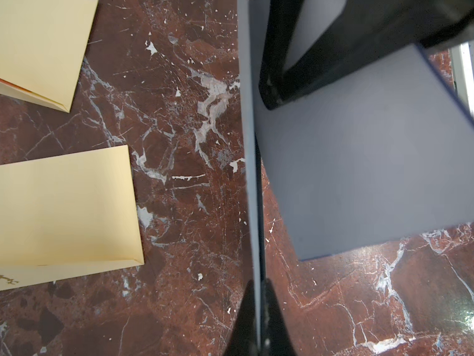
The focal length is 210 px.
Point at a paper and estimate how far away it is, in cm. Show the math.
Position in the image: (52, 225)
Edge pixels: (35, 160), (55, 279)
Span in the image = sqrt((55 - 35)**2 + (279 - 160)**2) = 121 px
Actual span ~ 10.9 cm
Depth = focal length * actual span / span in the image = 210 * 10.9 / 121 = 18.9 cm
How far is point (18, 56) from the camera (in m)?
0.206
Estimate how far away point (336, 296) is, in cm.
21.1
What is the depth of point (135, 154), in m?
0.209
